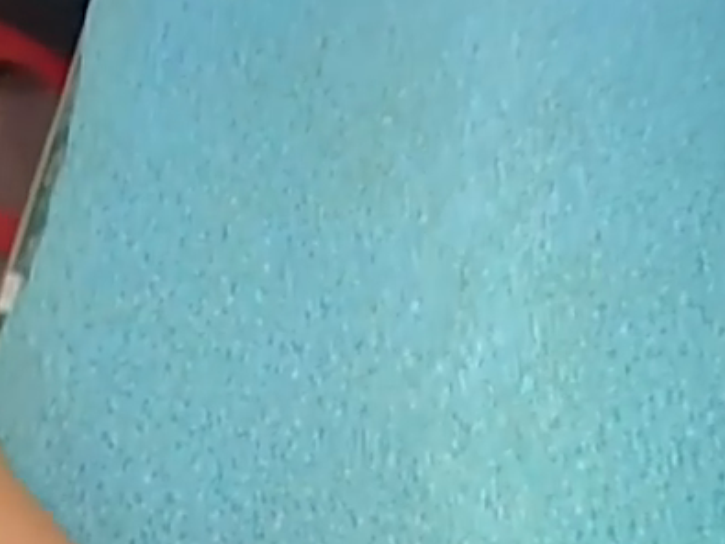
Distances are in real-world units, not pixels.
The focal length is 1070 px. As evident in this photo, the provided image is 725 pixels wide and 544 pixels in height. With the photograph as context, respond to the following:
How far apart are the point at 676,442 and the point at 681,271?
0.208 ft

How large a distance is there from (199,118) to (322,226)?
2.90 inches

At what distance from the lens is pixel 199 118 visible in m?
0.43

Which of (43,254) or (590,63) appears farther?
(590,63)

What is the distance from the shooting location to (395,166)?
0.41 metres

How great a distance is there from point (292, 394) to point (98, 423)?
0.215 ft

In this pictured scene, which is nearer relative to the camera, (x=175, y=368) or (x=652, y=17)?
(x=175, y=368)

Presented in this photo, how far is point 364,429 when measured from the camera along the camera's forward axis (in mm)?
354

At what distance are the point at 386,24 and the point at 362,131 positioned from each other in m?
0.06

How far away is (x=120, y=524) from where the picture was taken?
0.34m

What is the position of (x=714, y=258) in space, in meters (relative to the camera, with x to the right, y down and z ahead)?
(0.122, -0.005, 0.386)

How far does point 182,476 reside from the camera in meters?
0.35

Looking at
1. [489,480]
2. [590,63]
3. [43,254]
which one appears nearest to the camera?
[489,480]

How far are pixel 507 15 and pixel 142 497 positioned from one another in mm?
244

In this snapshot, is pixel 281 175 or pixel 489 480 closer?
pixel 489 480

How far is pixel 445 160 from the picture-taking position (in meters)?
0.41

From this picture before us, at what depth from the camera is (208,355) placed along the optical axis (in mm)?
369

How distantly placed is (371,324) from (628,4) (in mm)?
190

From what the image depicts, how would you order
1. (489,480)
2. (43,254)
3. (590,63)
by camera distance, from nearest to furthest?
(489,480)
(43,254)
(590,63)

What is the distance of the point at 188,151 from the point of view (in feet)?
1.37

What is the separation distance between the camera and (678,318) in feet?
1.23

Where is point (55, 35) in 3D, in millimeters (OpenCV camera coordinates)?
(-253, -194, 856)

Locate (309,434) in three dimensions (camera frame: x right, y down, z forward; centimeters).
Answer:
(-1.8, 5.2, 35.4)
